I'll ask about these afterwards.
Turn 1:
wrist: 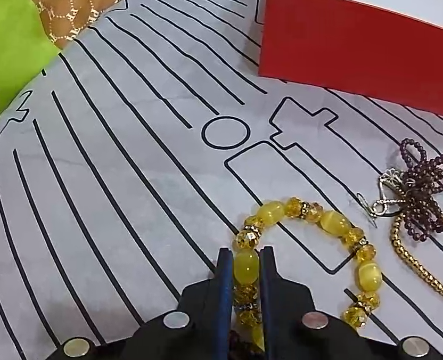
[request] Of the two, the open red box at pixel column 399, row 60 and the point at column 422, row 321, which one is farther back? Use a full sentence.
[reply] Checking the open red box at pixel column 399, row 60 against the point at column 422, row 321, the farther from the camera turns out to be the open red box at pixel column 399, row 60.
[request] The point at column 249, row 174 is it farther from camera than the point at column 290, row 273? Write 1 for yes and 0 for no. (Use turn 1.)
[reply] 1
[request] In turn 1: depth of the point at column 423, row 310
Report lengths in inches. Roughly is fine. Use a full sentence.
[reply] The depth of the point at column 423, row 310 is 5 inches.
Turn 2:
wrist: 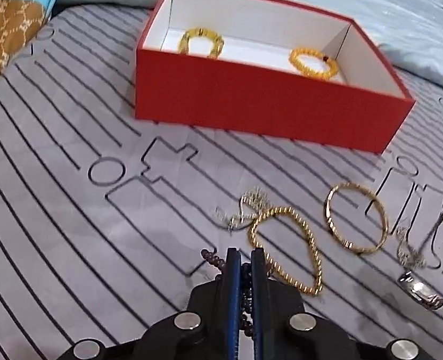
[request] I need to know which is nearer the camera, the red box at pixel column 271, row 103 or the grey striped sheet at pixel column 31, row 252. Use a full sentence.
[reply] In the depth comparison of the red box at pixel column 271, row 103 and the grey striped sheet at pixel column 31, row 252, the closer one is the grey striped sheet.
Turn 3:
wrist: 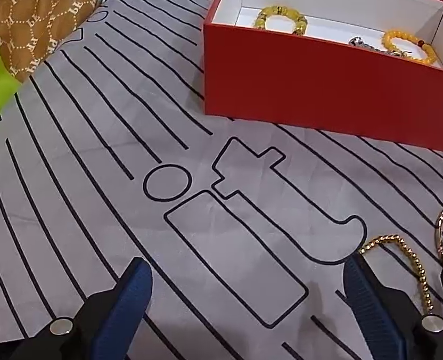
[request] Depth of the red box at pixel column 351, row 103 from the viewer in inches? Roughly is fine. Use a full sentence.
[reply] The camera sees the red box at pixel column 351, row 103 at a depth of 7 inches.
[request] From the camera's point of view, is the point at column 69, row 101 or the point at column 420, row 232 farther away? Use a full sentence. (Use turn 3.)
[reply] Given the point at column 420, row 232 and the point at column 69, row 101, the farther one from the lens is the point at column 69, row 101.
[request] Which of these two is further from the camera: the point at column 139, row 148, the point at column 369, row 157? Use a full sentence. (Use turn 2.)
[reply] Of the pair the point at column 139, row 148 and the point at column 369, row 157, the one farther out is the point at column 369, row 157.
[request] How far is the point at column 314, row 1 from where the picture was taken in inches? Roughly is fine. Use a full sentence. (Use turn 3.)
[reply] The point at column 314, row 1 appears at a camera distance of 11 inches.
